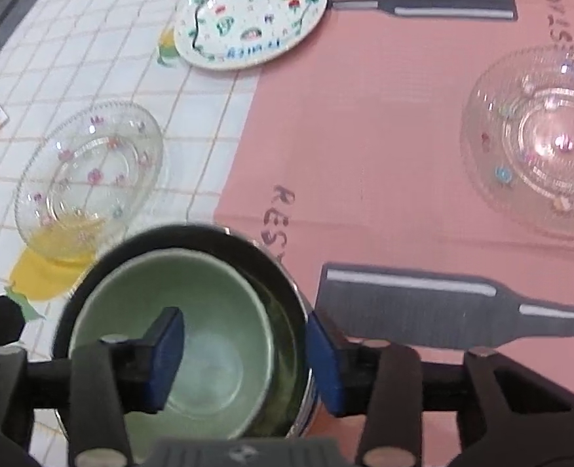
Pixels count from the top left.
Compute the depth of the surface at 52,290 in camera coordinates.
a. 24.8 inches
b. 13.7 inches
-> b
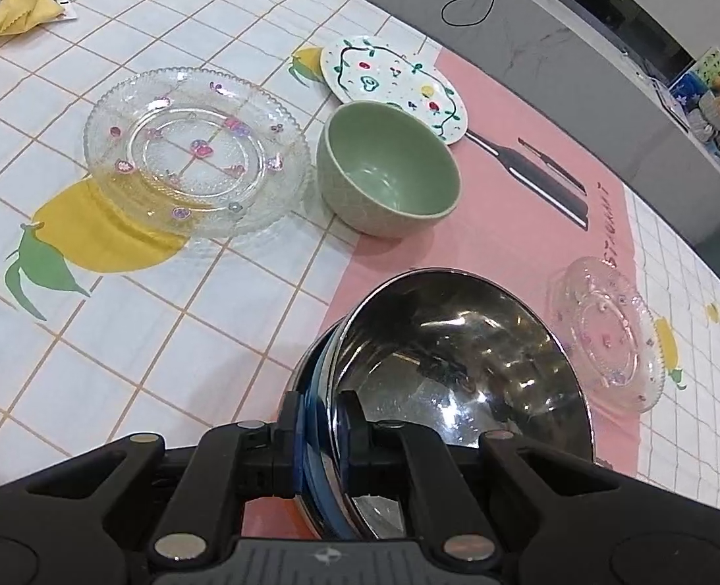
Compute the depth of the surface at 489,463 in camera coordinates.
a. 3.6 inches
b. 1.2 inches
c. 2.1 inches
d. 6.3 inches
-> a
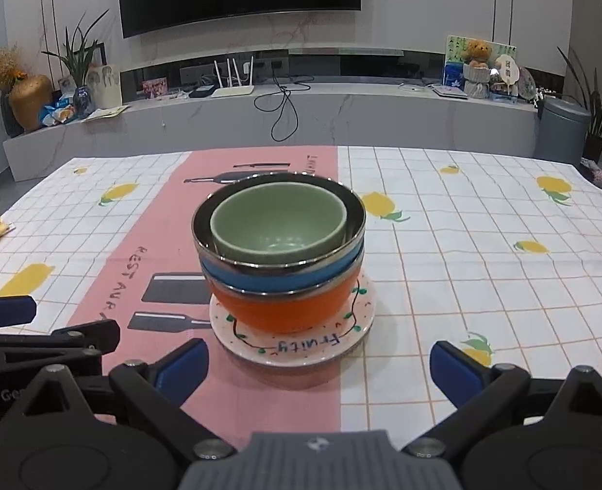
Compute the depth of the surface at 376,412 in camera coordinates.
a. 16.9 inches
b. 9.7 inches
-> b
